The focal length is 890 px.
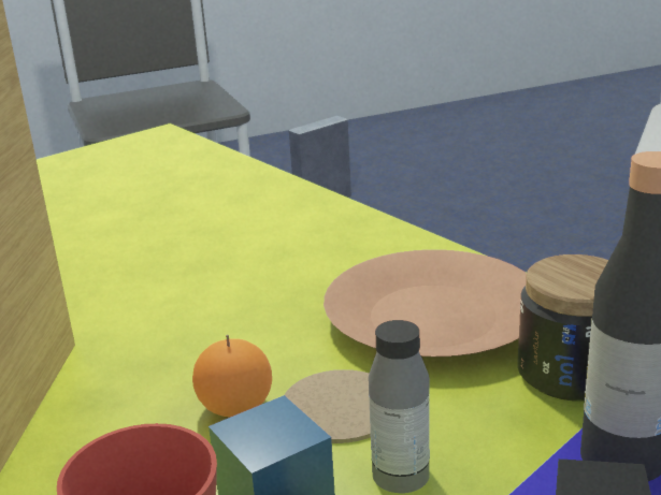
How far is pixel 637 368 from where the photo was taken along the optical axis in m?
0.59

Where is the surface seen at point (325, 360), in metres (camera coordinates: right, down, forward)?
(-0.005, 0.101, 0.800)

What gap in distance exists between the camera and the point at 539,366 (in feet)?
2.37

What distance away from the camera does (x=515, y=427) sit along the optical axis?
69.9 cm

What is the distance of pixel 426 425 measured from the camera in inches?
24.53

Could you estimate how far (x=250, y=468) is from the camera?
0.57 meters

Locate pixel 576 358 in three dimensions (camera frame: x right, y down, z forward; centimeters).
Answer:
(19.2, 8.6, 70.0)

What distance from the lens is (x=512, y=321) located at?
82.4cm

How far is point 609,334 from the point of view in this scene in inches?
23.41

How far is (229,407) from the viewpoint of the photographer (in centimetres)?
70.3

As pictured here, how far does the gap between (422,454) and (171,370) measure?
0.27m
